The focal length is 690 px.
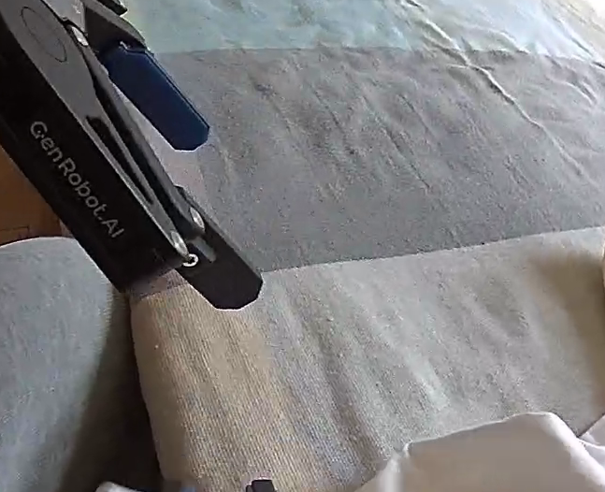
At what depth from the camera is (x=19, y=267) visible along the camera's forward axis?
31.4cm

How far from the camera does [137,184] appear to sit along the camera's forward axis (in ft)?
0.553

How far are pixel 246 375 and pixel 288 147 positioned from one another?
173 millimetres

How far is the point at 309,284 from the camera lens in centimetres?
33.8

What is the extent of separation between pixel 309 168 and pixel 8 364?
0.686 feet

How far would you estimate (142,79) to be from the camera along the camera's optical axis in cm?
27.3

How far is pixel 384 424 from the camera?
28.6cm

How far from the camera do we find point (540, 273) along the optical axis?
0.379 metres

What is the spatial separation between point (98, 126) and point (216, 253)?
59 mm

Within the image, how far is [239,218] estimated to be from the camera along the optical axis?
1.200 feet

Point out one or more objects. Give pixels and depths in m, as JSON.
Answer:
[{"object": "bed", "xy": [428, 143], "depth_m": 0.457}]

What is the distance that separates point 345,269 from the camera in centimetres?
35.1

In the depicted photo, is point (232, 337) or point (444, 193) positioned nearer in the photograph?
point (232, 337)

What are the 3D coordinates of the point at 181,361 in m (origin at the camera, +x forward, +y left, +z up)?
(0.295, 0.052, -0.049)

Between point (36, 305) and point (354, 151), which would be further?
point (354, 151)

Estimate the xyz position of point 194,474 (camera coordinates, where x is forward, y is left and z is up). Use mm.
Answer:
(261, 41, -89)

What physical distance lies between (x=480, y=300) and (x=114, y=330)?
0.602 feet

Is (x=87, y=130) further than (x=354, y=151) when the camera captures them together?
No
